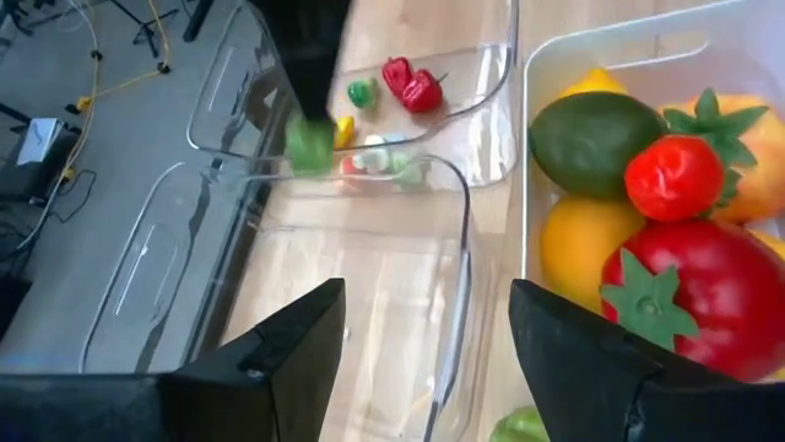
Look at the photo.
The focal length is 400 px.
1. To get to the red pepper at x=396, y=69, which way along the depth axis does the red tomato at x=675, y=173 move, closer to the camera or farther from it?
Farther.
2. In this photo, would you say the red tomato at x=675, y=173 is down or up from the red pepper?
Down.
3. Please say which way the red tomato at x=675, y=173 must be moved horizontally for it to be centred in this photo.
Left.
